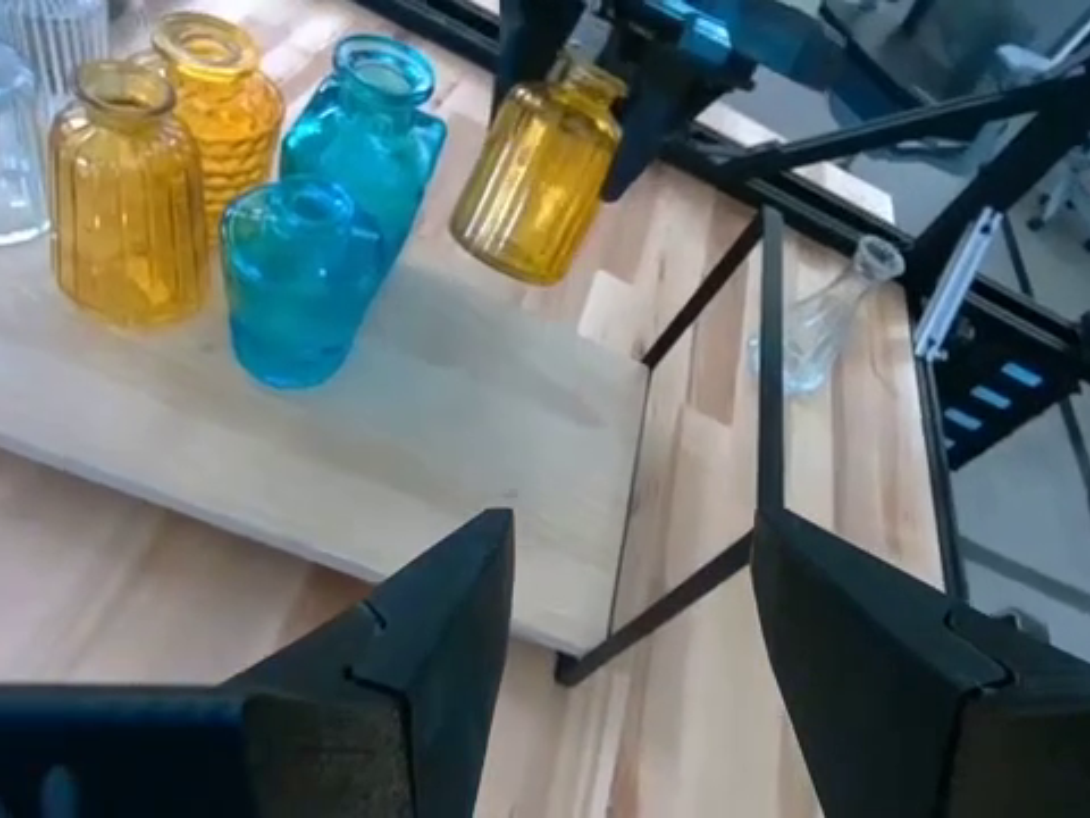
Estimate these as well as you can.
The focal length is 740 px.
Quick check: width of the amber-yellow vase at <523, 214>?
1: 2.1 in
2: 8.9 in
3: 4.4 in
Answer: 1: 2.1 in
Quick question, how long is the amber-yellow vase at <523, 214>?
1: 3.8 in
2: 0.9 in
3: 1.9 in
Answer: 1: 3.8 in
